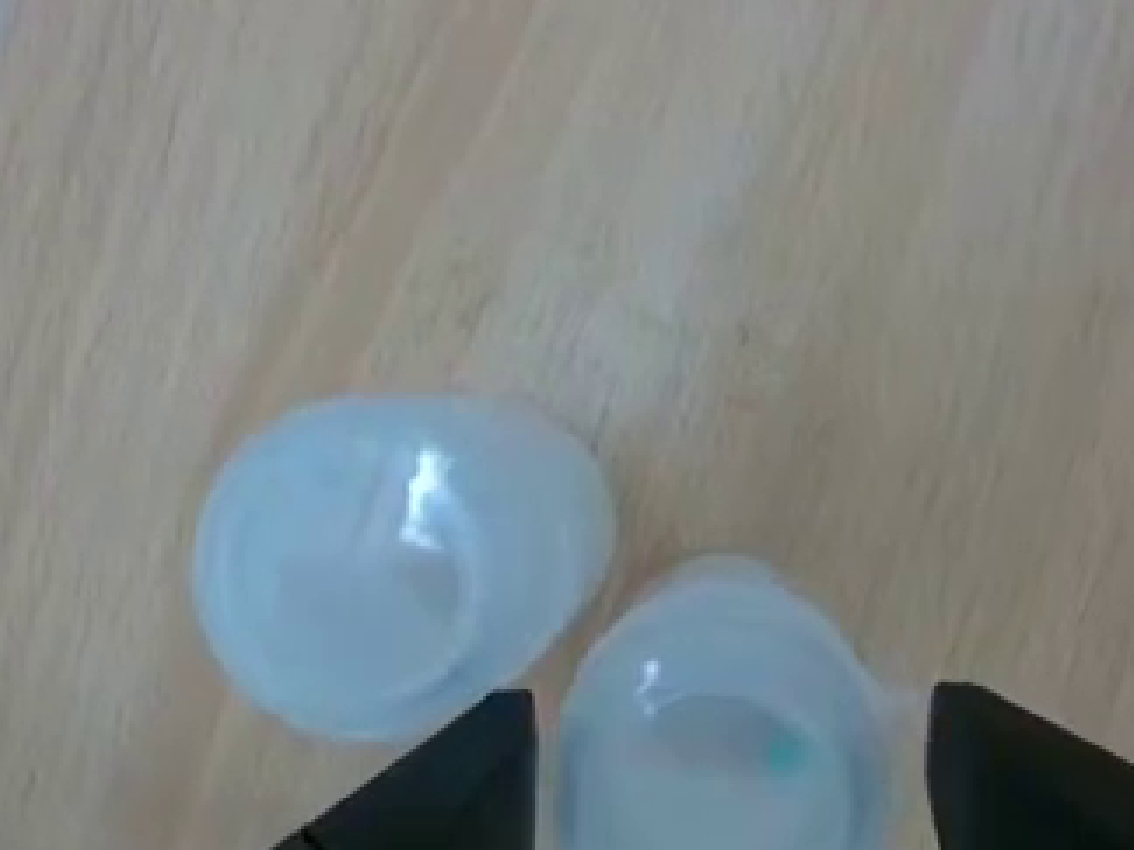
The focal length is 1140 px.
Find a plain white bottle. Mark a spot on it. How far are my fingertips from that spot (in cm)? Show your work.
Where the fingertips would meet: pixel (731, 742), depth ≈ 11.0 cm
Plain white bottle: pixel (722, 813), depth ≈ 10.0 cm
Ahead = object depth - fingertip depth = 10.0 - 11.0 = -1.0 cm
Right of the fingertips ≈ -0.2 cm
Down from the fingertips ≈ 0.5 cm
Distance = √(ahead² + right² + down²) = √((-1.0)² + (-0.2)² + 0.5²) = 1.1 cm
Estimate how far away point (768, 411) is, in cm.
15.4
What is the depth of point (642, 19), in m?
0.151
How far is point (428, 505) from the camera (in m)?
0.100
